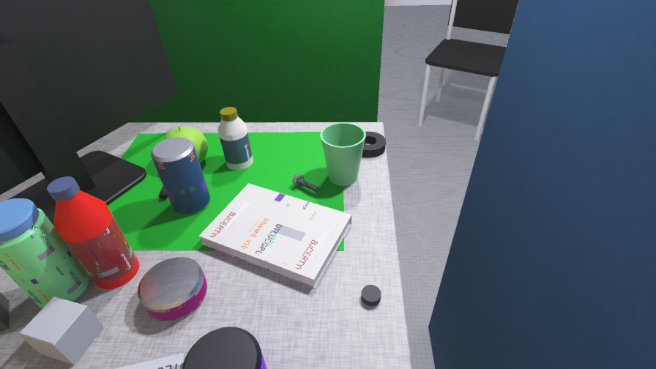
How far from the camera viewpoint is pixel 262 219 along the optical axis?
611 millimetres

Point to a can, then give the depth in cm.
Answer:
(181,175), 59.6 cm

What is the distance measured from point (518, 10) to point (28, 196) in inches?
38.00

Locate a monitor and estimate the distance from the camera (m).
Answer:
[75,91], 0.648 m

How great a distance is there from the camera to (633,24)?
0.41 meters

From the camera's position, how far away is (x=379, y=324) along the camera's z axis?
48.9 cm

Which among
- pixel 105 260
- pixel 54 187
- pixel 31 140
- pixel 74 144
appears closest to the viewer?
pixel 54 187

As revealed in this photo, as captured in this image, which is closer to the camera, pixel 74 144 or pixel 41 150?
pixel 41 150

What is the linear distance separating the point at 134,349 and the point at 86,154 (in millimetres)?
490

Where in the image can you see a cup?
(343, 157)

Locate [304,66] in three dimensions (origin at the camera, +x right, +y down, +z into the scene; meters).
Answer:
(-0.067, -0.342, 1.090)

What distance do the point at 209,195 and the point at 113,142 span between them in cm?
32.7

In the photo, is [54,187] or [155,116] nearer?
[54,187]

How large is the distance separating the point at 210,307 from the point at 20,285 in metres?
0.24

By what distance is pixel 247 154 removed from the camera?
2.411ft

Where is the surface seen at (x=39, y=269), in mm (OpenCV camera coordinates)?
(-361, 107, 470)

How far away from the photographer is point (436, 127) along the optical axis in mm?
2548

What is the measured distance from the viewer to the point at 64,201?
456 mm

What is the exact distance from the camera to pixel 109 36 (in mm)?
670

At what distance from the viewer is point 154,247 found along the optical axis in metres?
0.60
